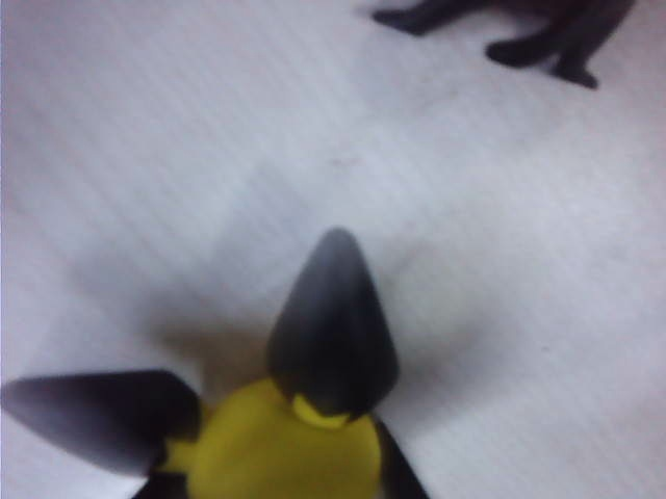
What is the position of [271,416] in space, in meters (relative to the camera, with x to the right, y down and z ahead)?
(-0.011, 0.028, 0.079)

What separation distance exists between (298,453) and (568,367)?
0.191 feet

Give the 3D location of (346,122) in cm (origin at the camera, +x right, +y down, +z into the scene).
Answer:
(0.1, -2.1, 8.0)

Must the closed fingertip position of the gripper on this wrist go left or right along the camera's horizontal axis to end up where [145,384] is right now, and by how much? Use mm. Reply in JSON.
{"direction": "left", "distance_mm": 24}

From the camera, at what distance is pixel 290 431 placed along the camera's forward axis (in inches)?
3.06

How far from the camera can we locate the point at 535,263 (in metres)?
0.089

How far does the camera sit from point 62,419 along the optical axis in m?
0.077

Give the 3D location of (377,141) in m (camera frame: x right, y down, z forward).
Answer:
(0.007, -0.018, 0.081)

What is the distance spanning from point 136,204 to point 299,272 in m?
0.032

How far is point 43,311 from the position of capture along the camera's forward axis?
94 mm

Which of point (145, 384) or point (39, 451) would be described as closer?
point (145, 384)

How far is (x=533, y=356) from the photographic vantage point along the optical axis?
96mm

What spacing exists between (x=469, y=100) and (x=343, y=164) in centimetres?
2.3

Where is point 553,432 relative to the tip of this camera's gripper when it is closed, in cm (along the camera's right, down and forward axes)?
(5.5, 0.3, 0.7)

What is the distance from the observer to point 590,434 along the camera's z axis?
0.103 metres

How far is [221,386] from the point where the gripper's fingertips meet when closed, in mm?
18

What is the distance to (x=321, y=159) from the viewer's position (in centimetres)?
8.2

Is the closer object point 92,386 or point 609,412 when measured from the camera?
point 92,386

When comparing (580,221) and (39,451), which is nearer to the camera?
(580,221)

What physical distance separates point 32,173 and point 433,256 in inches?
2.89

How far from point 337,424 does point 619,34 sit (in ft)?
0.256

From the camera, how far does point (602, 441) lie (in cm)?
10.4

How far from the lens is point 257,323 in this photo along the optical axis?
0.309 feet
